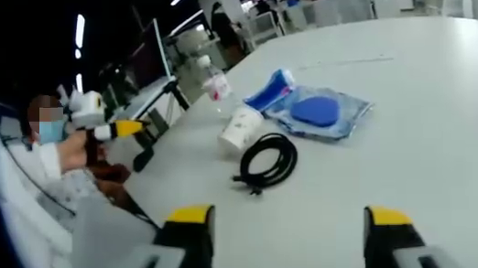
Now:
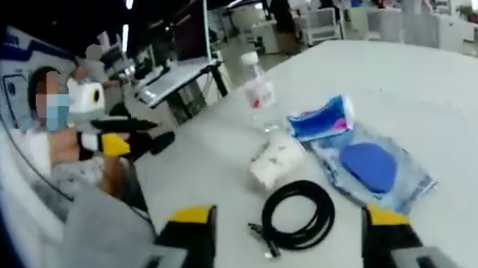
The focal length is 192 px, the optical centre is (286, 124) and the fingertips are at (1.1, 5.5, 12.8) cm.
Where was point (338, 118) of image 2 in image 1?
[282, 87]
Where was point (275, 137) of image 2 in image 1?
[236, 111]
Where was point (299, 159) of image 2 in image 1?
[259, 122]
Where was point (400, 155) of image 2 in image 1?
[339, 97]
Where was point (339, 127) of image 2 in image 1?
[284, 92]
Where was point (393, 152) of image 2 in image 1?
[332, 97]
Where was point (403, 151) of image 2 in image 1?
[340, 94]
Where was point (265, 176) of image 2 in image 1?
[234, 139]
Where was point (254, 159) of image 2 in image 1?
[223, 130]
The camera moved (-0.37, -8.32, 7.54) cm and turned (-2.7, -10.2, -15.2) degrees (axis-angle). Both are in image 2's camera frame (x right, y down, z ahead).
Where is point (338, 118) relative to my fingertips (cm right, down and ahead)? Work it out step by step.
In image 1: (282, 87)
Lens distortion: small
Without the rotation = (282, 87) rotated by (2.7, 10.2, 15.2) degrees = (328, 82)
Parallax in y = 82 − 118 = -36 px
Pixels from centre = 82 − 124 = -42 px
Depth = (focal length × move down − pixels from centre × move ahead) / parallax = (192 × (-8.32) − (-42) × 7.54) / (-36) = (-1597.44 − (-316.68)) / (-36) = -1280.76 / (-36) = 35.6 cm
Right of the camera ≈ 9.9 cm
Down from the camera ≈ -1.1 cm
From the fingertips = (right, down, depth) − fingertips = (9.9, -1.1, 35.6) − (1.1, 5.5, 12.8) = (8.8, -6.6, 22.8) cm
Between the fingers? no
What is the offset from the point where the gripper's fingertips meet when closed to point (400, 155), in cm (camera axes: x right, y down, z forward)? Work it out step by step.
In image 1: (339, 97)
Lens distortion: too large to triangulate
Estimated depth ≈ 27.0 cm
Right of the camera ≈ 18.6 cm
Down from the camera ≈ 5.0 cm
From the fingertips = (right, down, depth) − fingertips = (18.6, 5.0, 27.0) − (1.1, 5.5, 12.8) = (17.5, -0.5, 14.2) cm
Between the fingers? no
